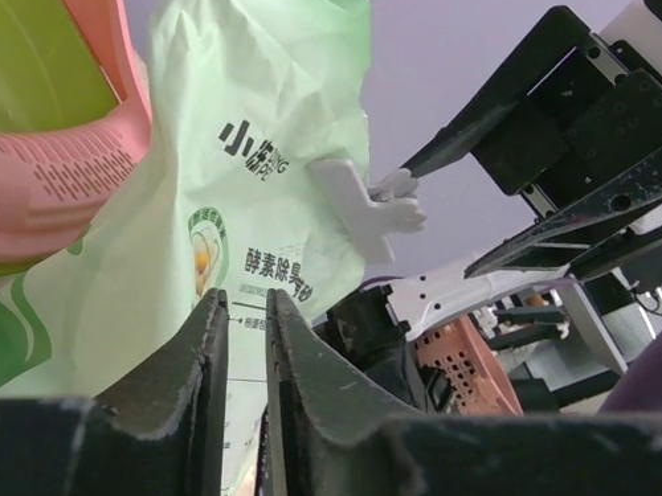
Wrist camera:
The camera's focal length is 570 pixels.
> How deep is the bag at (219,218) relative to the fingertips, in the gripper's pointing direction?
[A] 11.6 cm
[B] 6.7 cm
[B]
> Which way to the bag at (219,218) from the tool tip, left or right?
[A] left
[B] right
[A]
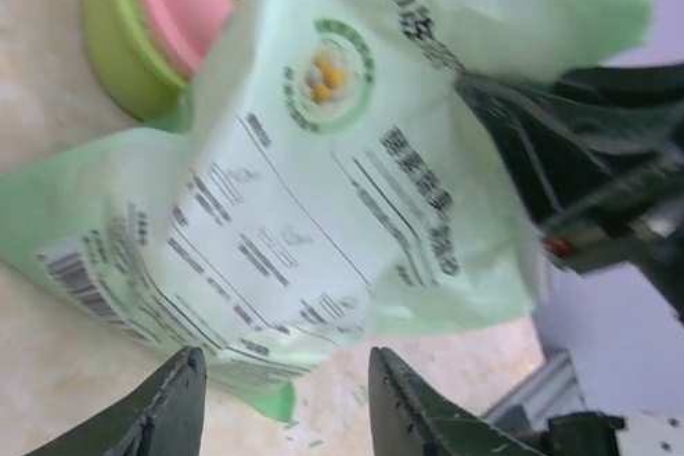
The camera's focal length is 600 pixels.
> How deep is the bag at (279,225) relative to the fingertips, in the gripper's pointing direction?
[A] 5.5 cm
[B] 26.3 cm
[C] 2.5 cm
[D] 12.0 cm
[D]
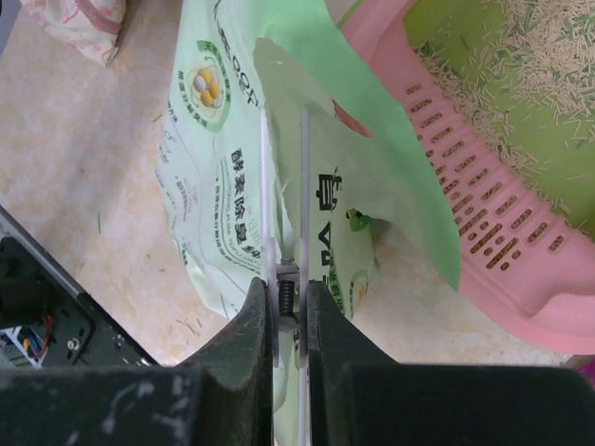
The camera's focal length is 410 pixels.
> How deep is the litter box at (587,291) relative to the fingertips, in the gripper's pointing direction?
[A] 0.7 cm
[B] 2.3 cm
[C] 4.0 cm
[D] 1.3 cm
[C]
